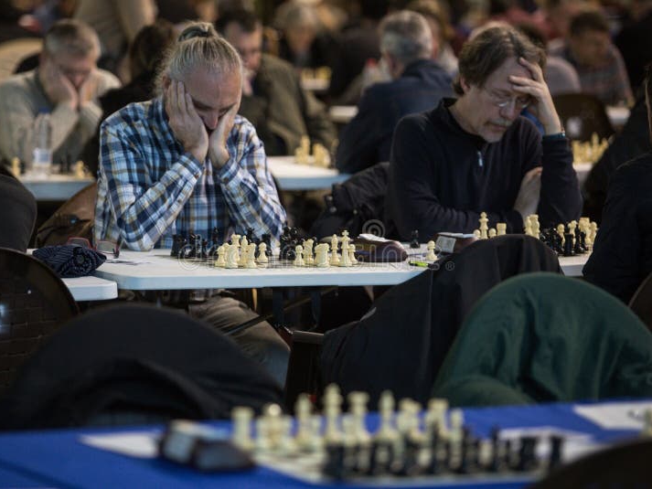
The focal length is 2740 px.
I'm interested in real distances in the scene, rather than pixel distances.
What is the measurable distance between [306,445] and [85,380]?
1.78ft

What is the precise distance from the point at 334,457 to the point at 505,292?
1520 mm

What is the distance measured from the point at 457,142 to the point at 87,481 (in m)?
5.49

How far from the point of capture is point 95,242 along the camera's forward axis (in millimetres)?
8919

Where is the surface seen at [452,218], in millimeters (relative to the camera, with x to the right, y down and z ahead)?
(430, -87, 9330)

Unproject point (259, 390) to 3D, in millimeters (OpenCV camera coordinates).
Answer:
(-129, 282, 5289)

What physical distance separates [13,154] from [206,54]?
5.05 meters

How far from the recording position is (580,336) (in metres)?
5.79

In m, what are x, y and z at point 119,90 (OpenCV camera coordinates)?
(-0.92, -0.68, 12.15)

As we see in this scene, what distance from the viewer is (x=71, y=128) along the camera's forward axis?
1355 cm

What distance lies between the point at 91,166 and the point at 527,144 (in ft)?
9.44

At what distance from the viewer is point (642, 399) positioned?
17.6 ft

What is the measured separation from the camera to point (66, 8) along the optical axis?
2588cm

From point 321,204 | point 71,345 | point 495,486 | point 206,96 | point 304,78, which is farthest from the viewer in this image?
point 304,78

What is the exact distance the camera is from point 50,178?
11.9 meters

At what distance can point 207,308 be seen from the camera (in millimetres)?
8764

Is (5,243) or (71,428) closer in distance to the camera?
(71,428)

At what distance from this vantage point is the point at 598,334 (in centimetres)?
580

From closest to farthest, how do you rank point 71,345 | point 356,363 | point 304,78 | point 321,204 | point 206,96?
point 71,345
point 356,363
point 206,96
point 321,204
point 304,78

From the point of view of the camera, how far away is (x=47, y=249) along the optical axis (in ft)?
25.9

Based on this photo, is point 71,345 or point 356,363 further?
point 356,363

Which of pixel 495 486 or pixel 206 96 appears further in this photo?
pixel 206 96

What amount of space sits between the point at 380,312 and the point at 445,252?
115 centimetres
